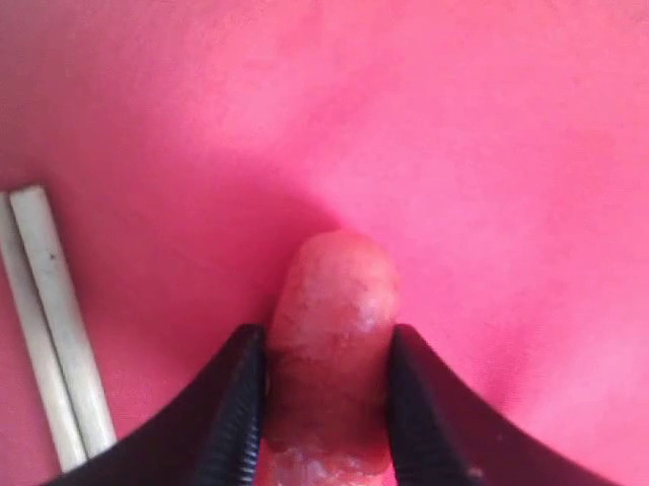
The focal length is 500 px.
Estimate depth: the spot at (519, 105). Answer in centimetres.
~11.5 cm
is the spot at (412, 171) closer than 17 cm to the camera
yes
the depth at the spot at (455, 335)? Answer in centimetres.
~12.7 cm
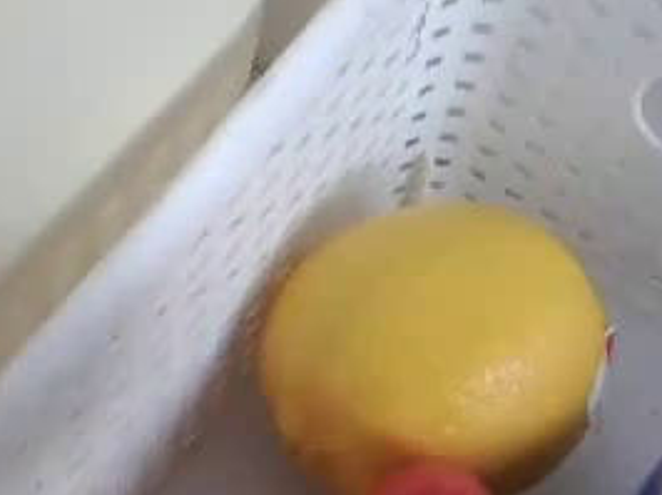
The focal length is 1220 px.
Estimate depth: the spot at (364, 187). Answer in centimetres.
~24.6 cm
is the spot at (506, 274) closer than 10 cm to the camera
no
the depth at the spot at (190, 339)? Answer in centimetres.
~19.6 cm
